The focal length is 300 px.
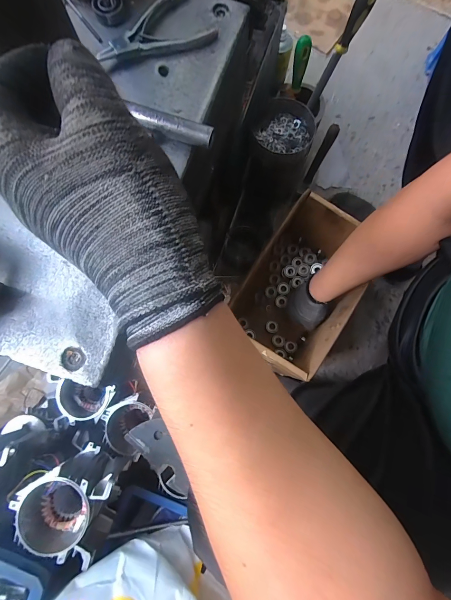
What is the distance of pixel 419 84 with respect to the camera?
34.02 inches

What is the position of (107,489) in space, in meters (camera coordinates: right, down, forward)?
(-0.168, 0.271, 0.419)

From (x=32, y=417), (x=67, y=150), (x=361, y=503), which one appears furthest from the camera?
(x=32, y=417)

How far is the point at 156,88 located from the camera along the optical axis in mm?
334

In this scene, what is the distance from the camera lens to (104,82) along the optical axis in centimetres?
13.1

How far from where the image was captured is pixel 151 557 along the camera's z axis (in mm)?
445

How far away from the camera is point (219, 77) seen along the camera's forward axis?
0.338m

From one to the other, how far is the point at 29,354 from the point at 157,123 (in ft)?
0.848

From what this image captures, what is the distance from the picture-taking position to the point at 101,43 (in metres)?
0.344

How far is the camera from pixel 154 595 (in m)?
0.412

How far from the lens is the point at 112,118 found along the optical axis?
12.1 centimetres

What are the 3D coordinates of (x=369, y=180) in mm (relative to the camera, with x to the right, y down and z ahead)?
(379, -314, 804)

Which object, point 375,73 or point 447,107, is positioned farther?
point 375,73

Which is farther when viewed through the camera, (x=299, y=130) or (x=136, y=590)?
(x=299, y=130)

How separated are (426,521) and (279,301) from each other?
0.489 meters

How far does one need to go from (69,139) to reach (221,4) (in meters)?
0.370

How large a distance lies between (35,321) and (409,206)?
1.376 ft

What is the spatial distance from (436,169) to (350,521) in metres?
0.347

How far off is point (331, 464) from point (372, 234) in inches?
12.86

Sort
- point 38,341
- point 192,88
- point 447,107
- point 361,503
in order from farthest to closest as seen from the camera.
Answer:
point 447,107
point 192,88
point 38,341
point 361,503

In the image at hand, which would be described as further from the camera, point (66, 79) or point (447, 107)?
point (447, 107)

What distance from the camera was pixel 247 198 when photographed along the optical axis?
75.3cm

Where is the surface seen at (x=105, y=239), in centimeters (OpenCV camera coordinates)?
(-5.0, -2.5, 12.5)
